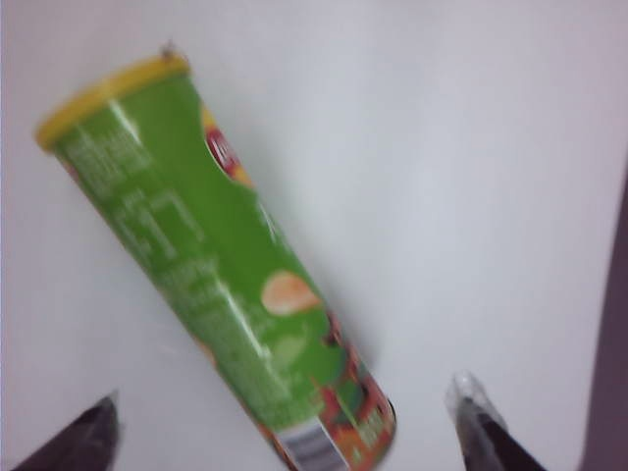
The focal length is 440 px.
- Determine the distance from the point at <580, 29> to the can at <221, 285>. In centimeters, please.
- 26 centimeters
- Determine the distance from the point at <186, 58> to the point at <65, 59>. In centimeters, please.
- 6 centimeters
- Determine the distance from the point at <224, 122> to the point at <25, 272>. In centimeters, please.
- 13 centimeters
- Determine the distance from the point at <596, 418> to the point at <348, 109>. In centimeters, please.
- 29 centimeters
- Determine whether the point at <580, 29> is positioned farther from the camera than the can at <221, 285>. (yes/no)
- Yes
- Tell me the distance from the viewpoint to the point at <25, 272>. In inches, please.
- 9 inches
